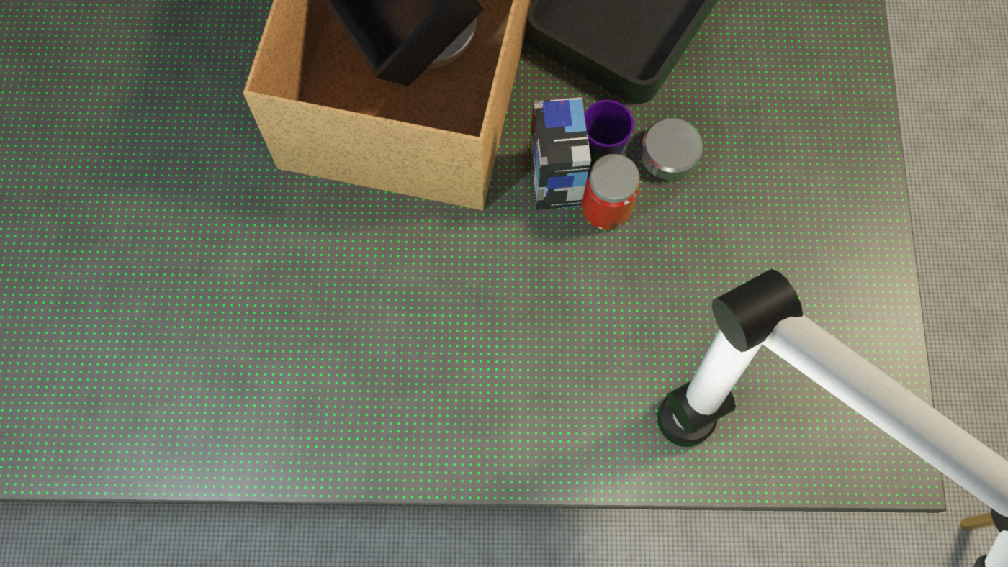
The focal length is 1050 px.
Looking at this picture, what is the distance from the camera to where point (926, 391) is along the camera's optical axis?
1407 mm

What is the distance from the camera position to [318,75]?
1.541 meters

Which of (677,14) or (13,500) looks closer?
(13,500)

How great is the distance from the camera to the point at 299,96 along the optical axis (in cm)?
151.8

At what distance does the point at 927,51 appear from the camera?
2644 mm

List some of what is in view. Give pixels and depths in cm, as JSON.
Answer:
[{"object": "can", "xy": [671, 148], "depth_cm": 147.6}, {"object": "cup", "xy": [608, 128], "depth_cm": 148.1}]

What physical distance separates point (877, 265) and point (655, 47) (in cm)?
45.0

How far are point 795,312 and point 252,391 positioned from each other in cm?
75.0

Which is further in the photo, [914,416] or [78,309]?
[78,309]

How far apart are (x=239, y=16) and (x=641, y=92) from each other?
61.0cm

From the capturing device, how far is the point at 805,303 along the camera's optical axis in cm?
144.4

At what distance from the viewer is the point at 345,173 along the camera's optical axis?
4.792 feet

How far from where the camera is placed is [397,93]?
60.39 inches

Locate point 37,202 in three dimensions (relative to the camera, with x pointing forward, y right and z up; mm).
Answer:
(1475, -655, 114)

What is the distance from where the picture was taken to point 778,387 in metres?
1.406

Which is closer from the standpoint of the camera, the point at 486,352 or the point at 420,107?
the point at 486,352

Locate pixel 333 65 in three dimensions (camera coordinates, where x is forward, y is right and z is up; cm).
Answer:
(154.7, -25.2, 32.1)

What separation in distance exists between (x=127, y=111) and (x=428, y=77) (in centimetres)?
43.8
